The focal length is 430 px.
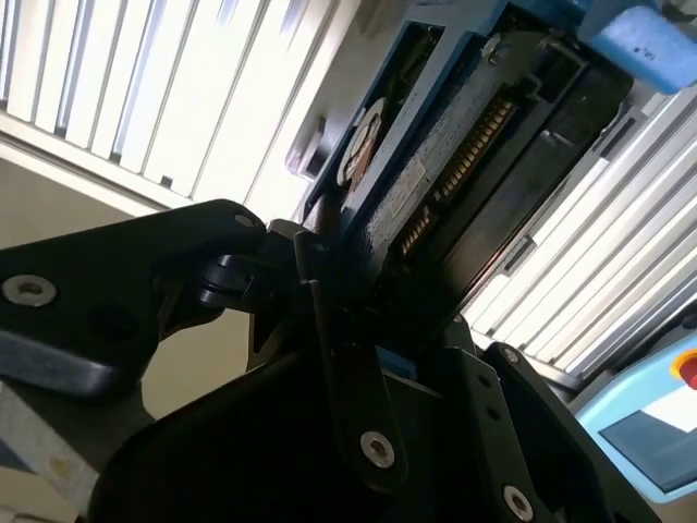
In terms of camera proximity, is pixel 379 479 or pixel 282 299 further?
pixel 282 299

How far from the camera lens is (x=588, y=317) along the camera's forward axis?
402 mm

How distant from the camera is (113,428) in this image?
0.205 ft

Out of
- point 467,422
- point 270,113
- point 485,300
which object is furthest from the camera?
point 485,300

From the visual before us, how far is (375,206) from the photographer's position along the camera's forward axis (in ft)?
0.417

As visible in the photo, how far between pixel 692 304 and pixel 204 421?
0.472 m

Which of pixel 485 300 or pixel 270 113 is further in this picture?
pixel 485 300

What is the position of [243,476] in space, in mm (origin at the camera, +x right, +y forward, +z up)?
(-15, 62, -32)

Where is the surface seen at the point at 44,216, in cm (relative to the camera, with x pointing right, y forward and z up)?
(-25.2, 35.6, 3.6)

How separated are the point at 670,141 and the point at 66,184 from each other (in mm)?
462

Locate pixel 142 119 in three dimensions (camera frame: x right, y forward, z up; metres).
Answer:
(-0.150, 0.314, 0.102)

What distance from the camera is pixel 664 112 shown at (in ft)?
0.996

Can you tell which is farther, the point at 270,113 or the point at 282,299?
the point at 270,113

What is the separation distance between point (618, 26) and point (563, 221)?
30.5cm

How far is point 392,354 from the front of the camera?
11.2cm

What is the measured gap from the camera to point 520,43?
92mm

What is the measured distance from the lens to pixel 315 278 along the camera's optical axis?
10.5cm

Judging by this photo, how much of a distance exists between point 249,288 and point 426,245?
4.5 cm

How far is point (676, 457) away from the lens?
1.477 ft

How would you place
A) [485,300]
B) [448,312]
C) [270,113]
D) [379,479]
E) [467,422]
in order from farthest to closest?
1. [485,300]
2. [270,113]
3. [448,312]
4. [467,422]
5. [379,479]

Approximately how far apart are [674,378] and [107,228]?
0.466 metres

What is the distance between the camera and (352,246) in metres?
0.129

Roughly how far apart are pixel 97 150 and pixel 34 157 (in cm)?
5.0
